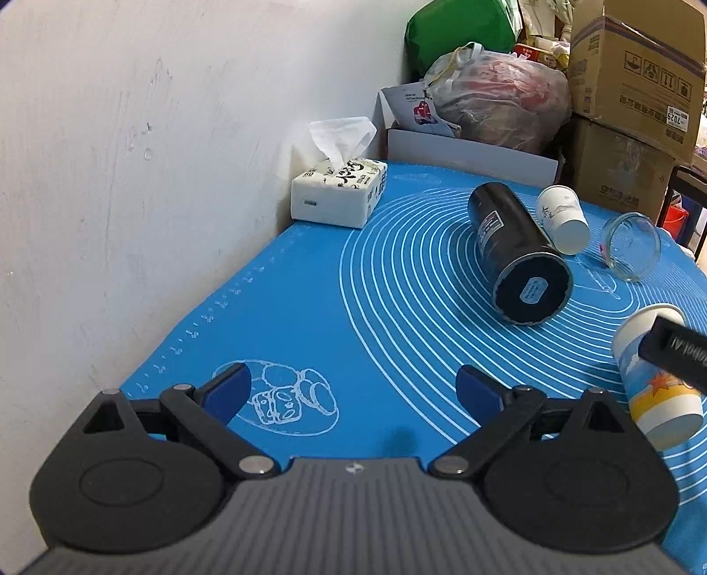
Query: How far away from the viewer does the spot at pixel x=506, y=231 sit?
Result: 25.7 cm.
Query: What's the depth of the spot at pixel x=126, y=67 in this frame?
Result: 14.6 cm.
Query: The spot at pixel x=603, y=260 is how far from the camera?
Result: 34.9 cm.
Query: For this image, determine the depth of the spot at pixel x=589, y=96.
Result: 45.8 cm.
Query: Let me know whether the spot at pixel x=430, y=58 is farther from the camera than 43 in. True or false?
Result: False.
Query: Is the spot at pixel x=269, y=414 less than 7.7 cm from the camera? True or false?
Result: False.
